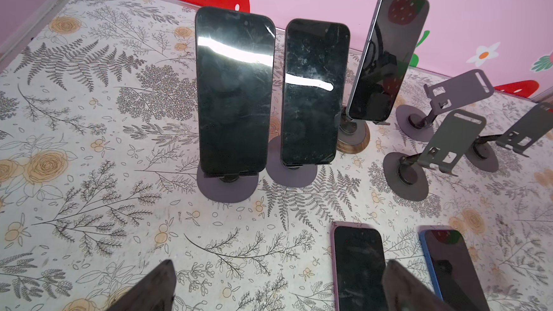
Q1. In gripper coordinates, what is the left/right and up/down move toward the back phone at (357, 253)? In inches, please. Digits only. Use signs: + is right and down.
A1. 4.0, 5.8

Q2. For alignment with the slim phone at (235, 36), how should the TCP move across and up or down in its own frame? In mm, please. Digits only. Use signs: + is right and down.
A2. -38, -87

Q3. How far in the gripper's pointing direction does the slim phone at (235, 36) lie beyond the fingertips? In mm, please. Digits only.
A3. 152

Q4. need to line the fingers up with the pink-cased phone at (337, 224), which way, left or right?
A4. right

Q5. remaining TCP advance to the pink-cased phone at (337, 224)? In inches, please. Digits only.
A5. 6.3

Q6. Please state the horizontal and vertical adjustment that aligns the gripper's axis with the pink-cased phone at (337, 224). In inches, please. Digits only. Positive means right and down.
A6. 3.2, 5.2

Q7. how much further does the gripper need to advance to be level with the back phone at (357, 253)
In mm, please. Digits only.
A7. 128

